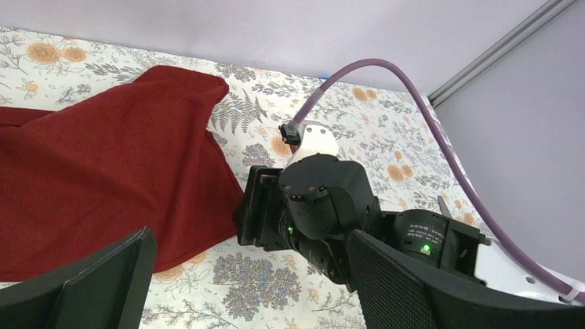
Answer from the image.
Q: How far past the fingertips, in the pointing direction, is the dark red cloth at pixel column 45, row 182? Use cm. Roughly is fine. Spell it out.
A: Eighteen centimetres.
Q: Please say whether the dark red cloth lies to the right of the robot's hand. Reply YES or NO.
A: NO.
